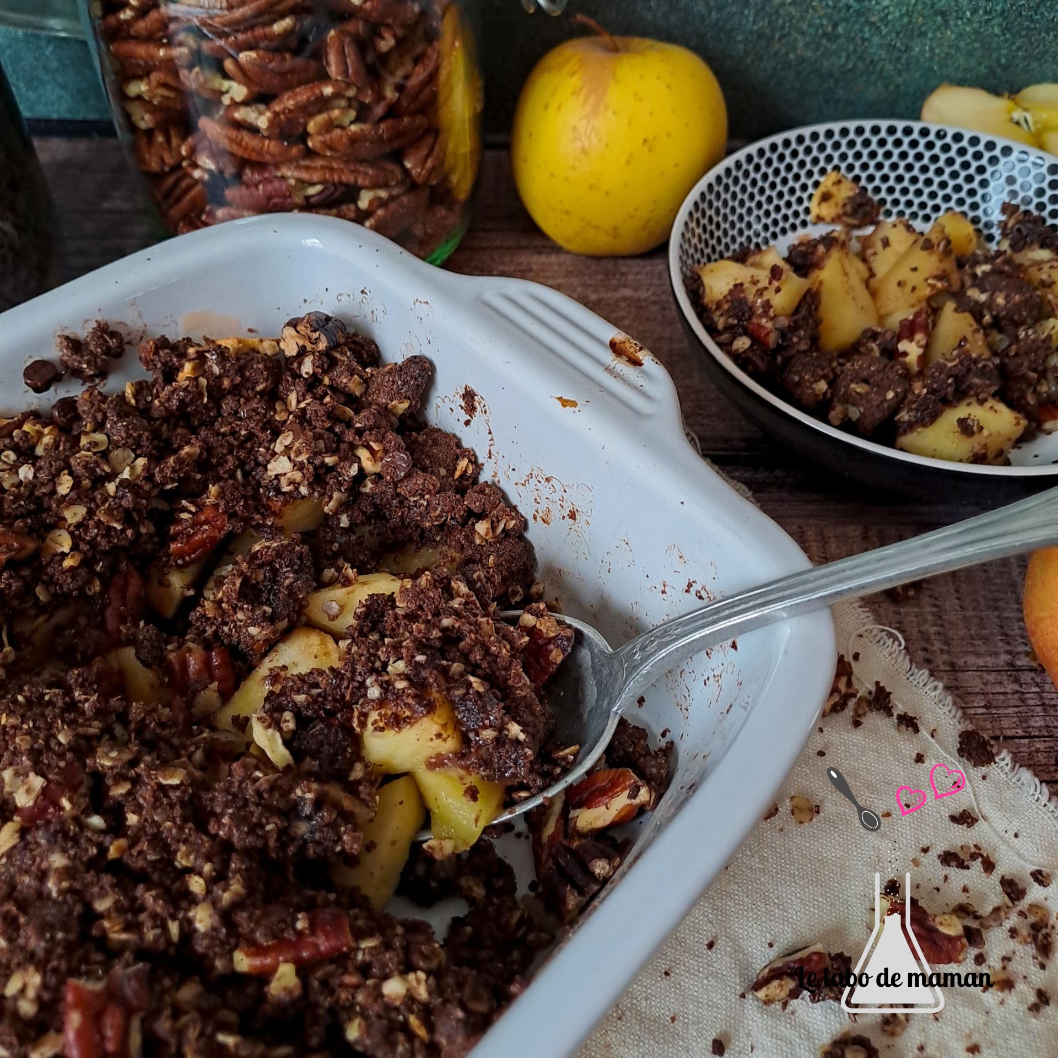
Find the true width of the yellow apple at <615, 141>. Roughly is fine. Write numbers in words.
eight centimetres
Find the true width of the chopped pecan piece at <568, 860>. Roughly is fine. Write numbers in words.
two centimetres
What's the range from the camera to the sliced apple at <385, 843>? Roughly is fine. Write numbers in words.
thirty-four centimetres
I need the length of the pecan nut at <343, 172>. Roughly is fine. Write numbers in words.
four centimetres
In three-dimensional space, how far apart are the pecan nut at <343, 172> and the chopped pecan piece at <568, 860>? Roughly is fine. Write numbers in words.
twenty-two centimetres
